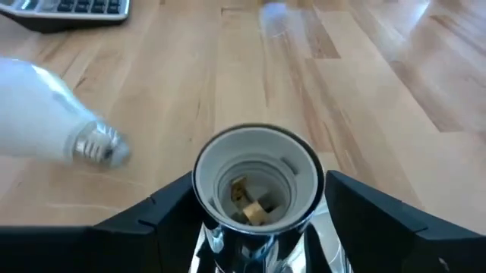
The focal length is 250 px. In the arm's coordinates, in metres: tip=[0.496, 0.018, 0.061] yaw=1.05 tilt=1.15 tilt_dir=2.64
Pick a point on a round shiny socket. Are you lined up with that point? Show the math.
Round shiny socket: at (257, 182)
Spot straight below the gripper: (267, 181)
Error right in the image ≈ -0.004 m
Error up in the image ≈ -0.002 m
Image right, in the arm's axes = (cos(yaw), sin(yaw)) = (cos(1.05), sin(1.05)) = (0.498, 0.867)
Image up, in the arm's axes = (-sin(yaw), cos(yaw)) = (-0.867, 0.498)
Move = error right × image right + error up × image up = -0.004 × (0.498, 0.867) + (-0.002) × (-0.867, 0.498) = (0.000, -0.004) m
Goal = tip + move = (0.496, 0.018) + (0.000, -0.004) = (0.496, 0.014) m
Length of the move = √(0.000² + (-0.004)²) = 0.004 m
Lined up (within 0.02 m)? 0.004 < 0.02, so yes
